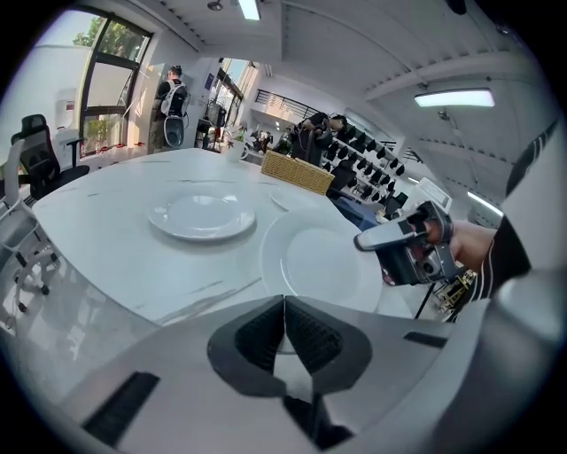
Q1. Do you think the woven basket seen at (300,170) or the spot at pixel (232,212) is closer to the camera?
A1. The spot at pixel (232,212)

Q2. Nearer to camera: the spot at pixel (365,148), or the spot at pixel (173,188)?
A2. The spot at pixel (173,188)

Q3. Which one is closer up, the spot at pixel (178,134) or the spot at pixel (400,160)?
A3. The spot at pixel (178,134)

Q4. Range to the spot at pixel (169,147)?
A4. Roughly 1571 mm

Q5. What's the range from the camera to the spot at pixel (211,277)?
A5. Roughly 112 mm

